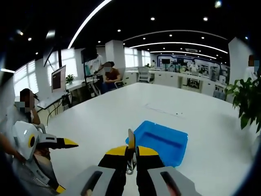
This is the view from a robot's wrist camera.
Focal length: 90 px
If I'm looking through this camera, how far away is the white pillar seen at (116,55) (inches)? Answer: 143.6 in.
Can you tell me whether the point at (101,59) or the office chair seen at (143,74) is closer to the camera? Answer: Closer: the point at (101,59)
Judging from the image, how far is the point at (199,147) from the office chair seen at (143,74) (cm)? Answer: They're about 282.3 cm apart.
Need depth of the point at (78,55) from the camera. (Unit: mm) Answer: Maybe 3289 mm.
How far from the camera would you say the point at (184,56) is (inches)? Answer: Maybe 161.9 in.
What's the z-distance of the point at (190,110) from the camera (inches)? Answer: About 17.1 in.
